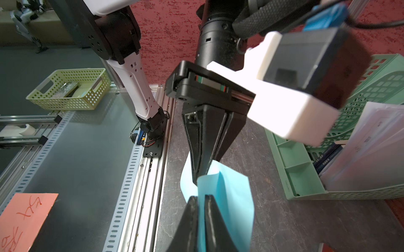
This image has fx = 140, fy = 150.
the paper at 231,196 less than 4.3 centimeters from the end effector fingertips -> Yes
